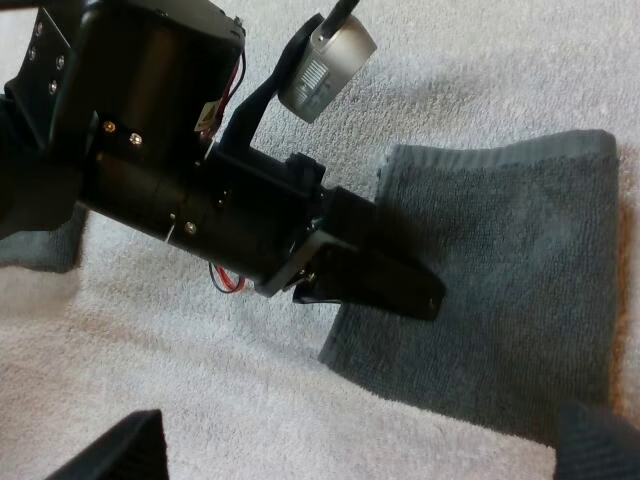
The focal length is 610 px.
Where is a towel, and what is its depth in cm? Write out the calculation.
Location: (514, 224)
Opposite edges: (453, 415), (533, 140)
Size in the image = √((533 − 453)² + (415 − 140)²) = 286 px
Real size ≈ 15.9 cm
Depth = focal length × real size / size in the image = 610 × 15.9 / 286 = 33.9 cm
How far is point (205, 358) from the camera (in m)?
0.426
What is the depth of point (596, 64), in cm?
34.4
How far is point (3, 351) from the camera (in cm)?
53.2
